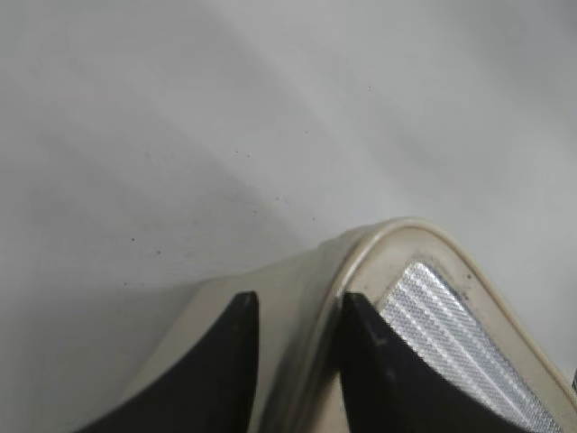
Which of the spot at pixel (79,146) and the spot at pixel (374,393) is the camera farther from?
the spot at pixel (79,146)
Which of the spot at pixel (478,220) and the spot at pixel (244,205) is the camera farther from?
the spot at pixel (478,220)
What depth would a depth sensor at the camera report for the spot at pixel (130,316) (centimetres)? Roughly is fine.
17 cm
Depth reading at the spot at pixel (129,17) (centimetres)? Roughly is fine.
18 cm
